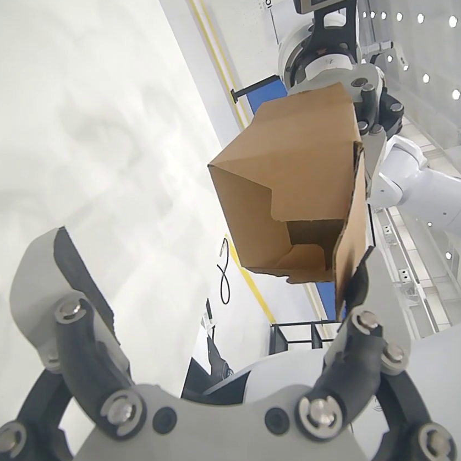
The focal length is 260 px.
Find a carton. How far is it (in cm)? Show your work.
Position in the image: (283, 187)
Opposite edges: (225, 217), (364, 182)
Size in the image = √((364 - 225)² + (217 - 182)²) = 143 px
Real size ≈ 7.7 cm
Distance = focal length × real size / size in the image = 260 × 7.7 / 143 = 14.0 cm
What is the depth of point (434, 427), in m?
0.062
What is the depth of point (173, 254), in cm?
39.8
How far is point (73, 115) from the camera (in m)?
0.272
